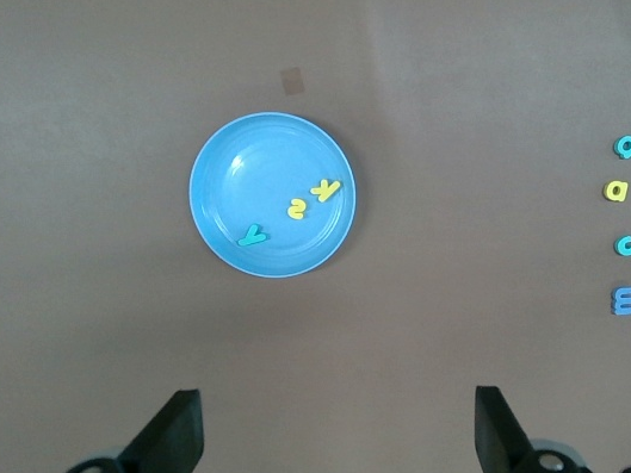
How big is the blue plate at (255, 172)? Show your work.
Physical span: about 19.8 cm
Opposite edges: (190, 194), (356, 194)
Span in pixels = 356 - 190 = 166 px
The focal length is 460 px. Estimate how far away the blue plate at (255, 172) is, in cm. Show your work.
Depth = focal length * physical span / span in pixels = 460 * 19.8 / 166 = 54.9 cm
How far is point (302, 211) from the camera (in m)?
0.566
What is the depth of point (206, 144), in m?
0.537
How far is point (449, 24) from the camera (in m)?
0.543
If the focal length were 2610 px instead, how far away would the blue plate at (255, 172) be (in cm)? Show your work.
Depth = focal length * physical span / span in pixels = 2610 * 19.8 / 166 = 311.3 cm
